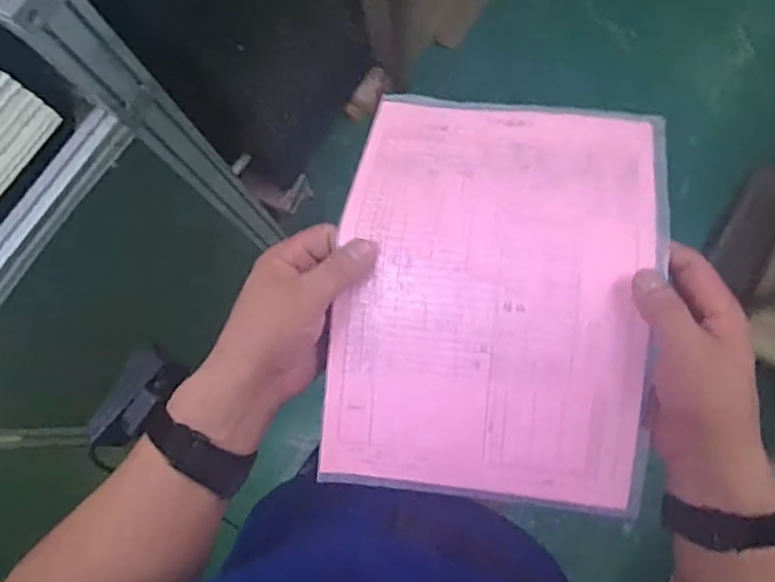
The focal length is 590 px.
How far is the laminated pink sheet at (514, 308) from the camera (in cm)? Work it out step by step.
Edge pixels: (516, 104), (479, 499)
True size ~ 27.5 cm
Size in pixels = sqrt((516 - 479)**2 + (499 - 104)**2) = 397 px
Depth = focal length * true size / size in pixels = 590 * 27.5 / 397 = 40.9 cm
